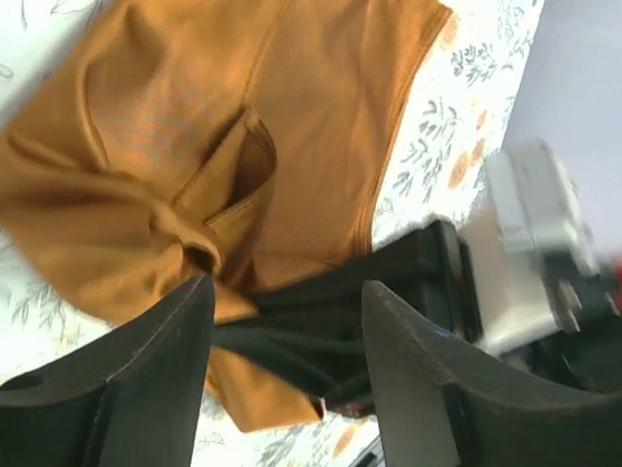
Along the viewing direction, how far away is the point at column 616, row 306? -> around 206 millimetres
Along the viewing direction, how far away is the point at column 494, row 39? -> around 445 millimetres
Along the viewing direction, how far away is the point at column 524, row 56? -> around 523 millimetres
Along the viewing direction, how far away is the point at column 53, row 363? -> around 83 millimetres
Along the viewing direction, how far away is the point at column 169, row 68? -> around 193 millimetres
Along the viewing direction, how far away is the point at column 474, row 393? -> around 69 millimetres
